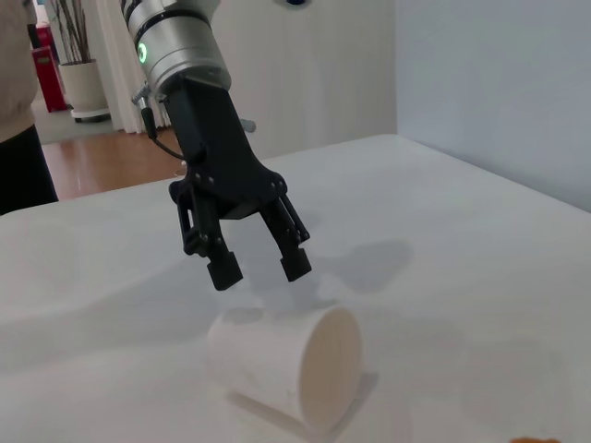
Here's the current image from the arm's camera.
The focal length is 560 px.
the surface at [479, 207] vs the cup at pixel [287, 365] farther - the surface at [479, 207]
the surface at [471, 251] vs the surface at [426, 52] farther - the surface at [426, 52]
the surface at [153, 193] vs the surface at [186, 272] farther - the surface at [153, 193]
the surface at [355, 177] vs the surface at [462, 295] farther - the surface at [355, 177]
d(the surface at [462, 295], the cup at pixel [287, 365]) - 20.5 cm
